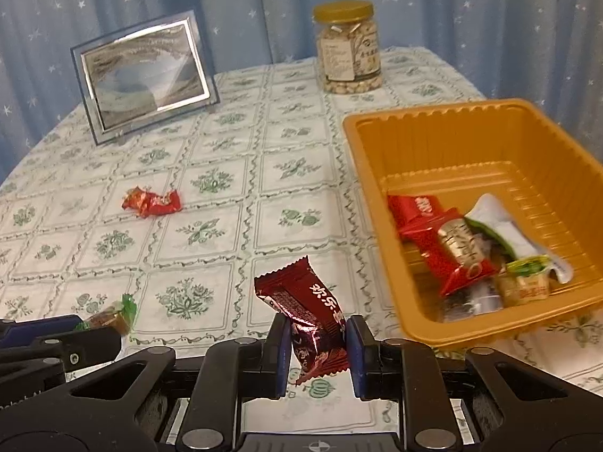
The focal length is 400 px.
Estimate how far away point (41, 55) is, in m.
0.733
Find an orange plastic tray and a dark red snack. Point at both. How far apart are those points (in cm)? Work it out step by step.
Orange plastic tray: pixel (457, 152), depth: about 40.5 cm
Dark red snack: pixel (291, 289), depth: about 14.6 cm
Gap in the image plane: about 19.0 cm
Depth gap = 40.5 - 14.6 = 25.9 cm
Distance = sqrt(gap in the image plane^2 + depth gap^2) = sqrt(19.0^2 + 25.9^2) = 32.1 cm
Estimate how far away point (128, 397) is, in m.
0.065
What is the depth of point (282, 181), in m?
0.433
